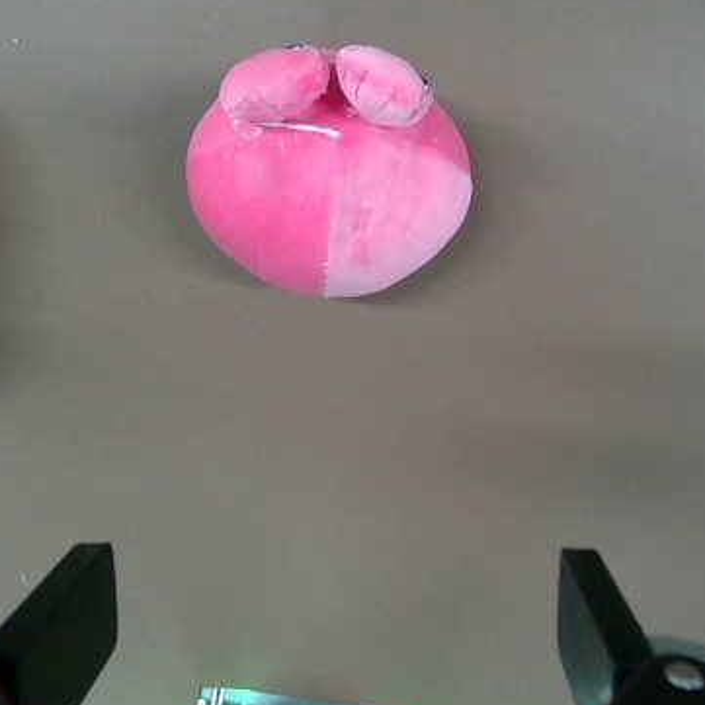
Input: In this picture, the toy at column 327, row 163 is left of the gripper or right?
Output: left
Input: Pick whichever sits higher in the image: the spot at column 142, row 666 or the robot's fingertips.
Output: the robot's fingertips
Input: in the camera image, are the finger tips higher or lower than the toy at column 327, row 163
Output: lower
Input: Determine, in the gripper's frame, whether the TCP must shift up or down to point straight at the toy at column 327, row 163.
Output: up
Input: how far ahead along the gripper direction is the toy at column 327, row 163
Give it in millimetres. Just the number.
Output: 288
